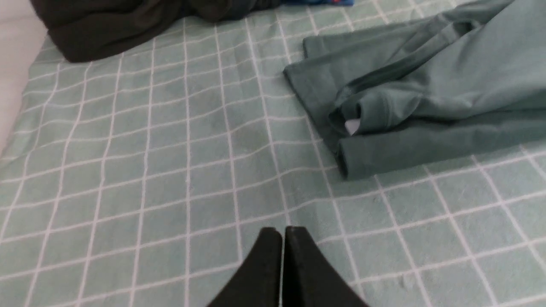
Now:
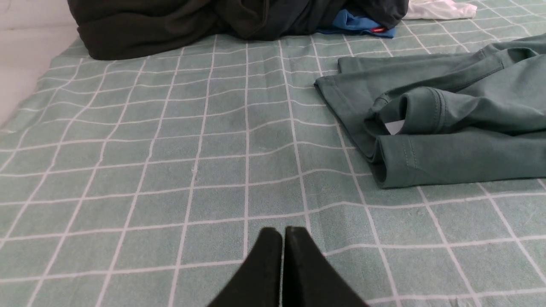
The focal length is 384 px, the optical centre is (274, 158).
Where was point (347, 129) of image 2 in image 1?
[315, 121]
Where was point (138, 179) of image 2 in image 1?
[140, 196]
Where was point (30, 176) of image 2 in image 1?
[44, 204]
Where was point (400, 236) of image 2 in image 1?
[361, 224]
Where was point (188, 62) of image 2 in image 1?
[162, 56]
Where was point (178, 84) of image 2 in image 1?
[157, 84]
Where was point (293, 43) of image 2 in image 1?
[259, 21]
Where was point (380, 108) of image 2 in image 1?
[341, 103]
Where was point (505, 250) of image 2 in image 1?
[441, 226]
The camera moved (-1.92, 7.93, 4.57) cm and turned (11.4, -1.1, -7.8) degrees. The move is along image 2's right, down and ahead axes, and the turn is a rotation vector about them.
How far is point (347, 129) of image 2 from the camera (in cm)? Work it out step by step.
In image 1: (315, 121)
Lens distortion: small
With the camera's turn undone = (315, 121) rotated by (-11.4, 1.1, 7.8) degrees = (322, 204)
Parallax in y = 204 − 129 = 75 px
Pixels from centre = 204 − 158 = 46 px
Depth = (focal length × move down − pixels from centre × move ahead) / parallax = (384 × 7.93 − 46 × 4.57) / 75 = (3045.12 − 210.22) / 75 = 2834.9 / 75 = 37.8 cm
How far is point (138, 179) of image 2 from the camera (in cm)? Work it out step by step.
In image 1: (140, 196)
Lens distortion: small
With the camera's turn undone = (140, 196) rotated by (-11.4, 1.1, 7.8) degrees = (134, 256)
Parallax in y = 256 − 179 = 77 px
Pixels from centre = 256 − 158 = 98 px
Depth = (focal length × move down − pixels from centre × move ahead) / parallax = (384 × 7.93 − 98 × 4.57) / 77 = (3045.12 − 447.86) / 77 = 2597.26 / 77 = 33.7 cm
